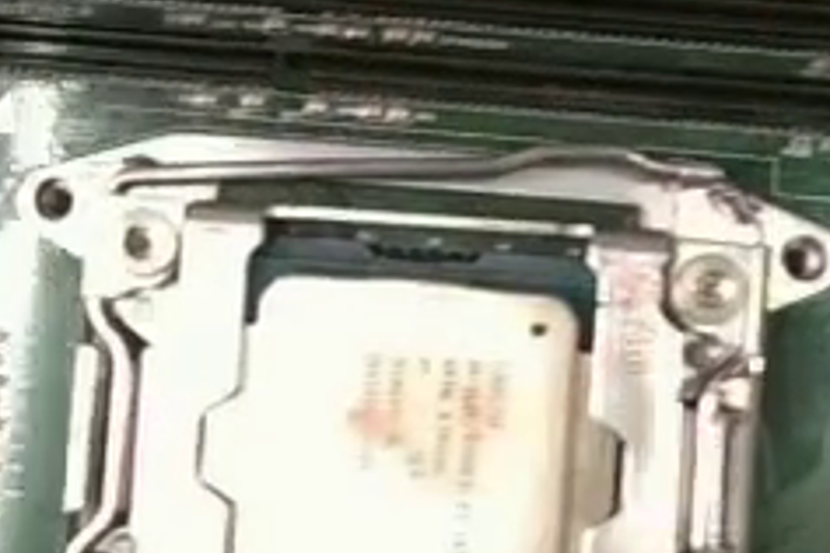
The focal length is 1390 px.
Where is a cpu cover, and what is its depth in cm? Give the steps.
Position in the image: (145, 435)
Edges: (77, 430), (751, 472)
Apparent size = sqrt((751 - 77)^2 + (472 - 430)^2) = 675 px
Physical size ≈ 8.2 cm
Depth = focal length * physical size / apparent size = 1390 * 8.2 / 675 = 16.9 cm
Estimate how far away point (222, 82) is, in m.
0.17
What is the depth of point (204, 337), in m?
0.17
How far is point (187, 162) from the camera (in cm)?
17.5
